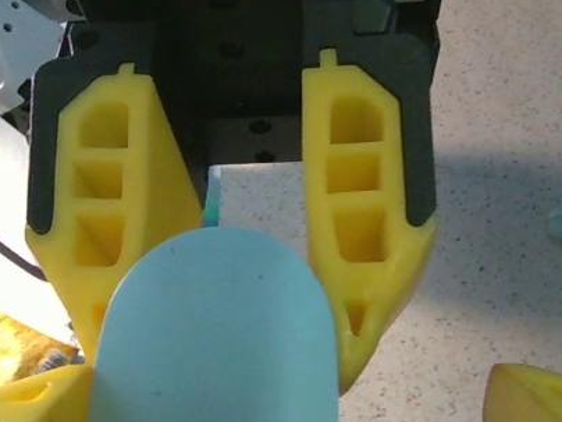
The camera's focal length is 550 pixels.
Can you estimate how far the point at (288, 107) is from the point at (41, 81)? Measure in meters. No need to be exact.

0.06 m

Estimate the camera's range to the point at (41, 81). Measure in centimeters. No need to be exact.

12 cm

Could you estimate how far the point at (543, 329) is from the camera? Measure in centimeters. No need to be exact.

34 cm

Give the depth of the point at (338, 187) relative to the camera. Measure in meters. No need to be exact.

0.11 m

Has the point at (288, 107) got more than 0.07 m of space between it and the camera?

Yes

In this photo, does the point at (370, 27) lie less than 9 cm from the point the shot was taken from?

No

